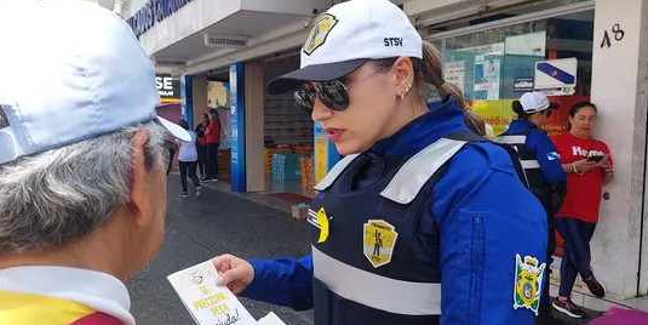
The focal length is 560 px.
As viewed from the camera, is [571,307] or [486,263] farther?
[571,307]

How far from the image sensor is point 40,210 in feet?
2.35

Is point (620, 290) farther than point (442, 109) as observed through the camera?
Yes

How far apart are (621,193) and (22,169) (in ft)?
16.3

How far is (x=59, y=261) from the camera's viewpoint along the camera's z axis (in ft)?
2.47

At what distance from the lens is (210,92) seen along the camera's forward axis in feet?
52.8

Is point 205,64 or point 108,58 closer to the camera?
point 108,58

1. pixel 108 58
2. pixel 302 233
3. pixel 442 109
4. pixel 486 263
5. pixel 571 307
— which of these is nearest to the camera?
pixel 108 58

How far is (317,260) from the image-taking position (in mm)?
1507

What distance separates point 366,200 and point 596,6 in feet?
14.1

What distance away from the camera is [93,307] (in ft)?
2.29

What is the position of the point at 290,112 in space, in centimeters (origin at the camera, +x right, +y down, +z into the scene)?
(-84, -120, 1348)

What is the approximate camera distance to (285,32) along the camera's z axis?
9.55 metres

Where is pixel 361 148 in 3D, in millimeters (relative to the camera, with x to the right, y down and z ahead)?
(95, -36, 1494)

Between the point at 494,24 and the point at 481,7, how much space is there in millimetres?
224

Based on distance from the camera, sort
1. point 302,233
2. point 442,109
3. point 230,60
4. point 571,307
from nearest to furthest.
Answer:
point 442,109
point 571,307
point 302,233
point 230,60

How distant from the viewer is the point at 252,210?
993 cm

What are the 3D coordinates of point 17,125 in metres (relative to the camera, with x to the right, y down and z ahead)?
(-0.39, -0.05, 0.69)

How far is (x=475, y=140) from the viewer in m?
1.34

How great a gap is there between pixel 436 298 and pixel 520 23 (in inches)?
202

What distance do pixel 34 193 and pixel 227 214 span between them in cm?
890

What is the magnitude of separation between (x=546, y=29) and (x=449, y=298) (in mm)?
5059

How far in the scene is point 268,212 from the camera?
9667 millimetres
